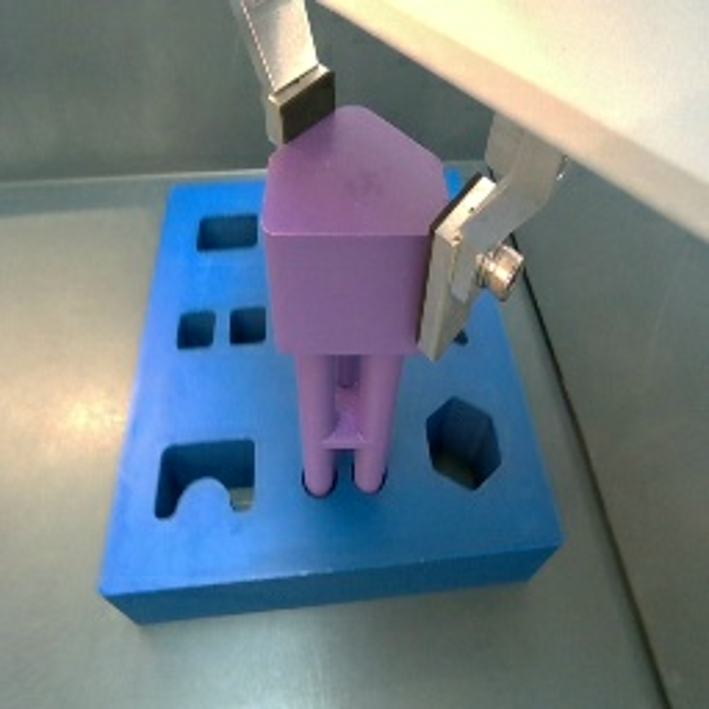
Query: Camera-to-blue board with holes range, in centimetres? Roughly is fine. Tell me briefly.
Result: Estimated at 22 cm.
